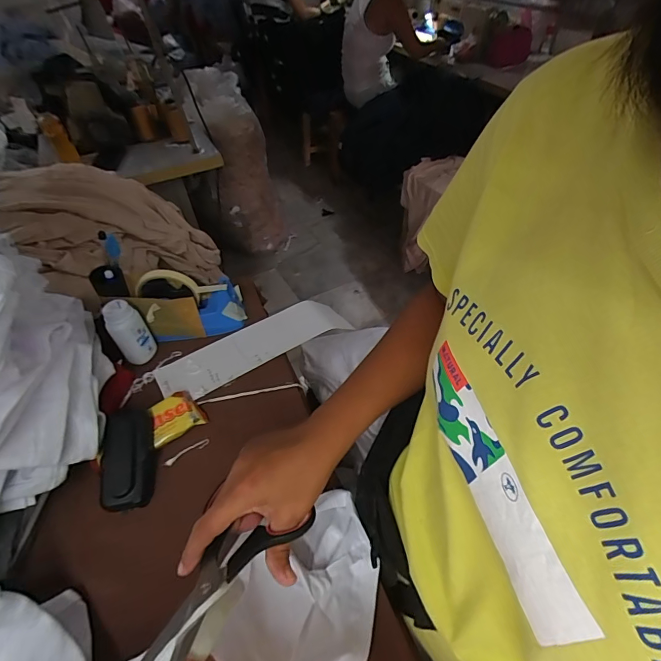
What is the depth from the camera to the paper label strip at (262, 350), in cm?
61.5
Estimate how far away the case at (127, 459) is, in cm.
46.4
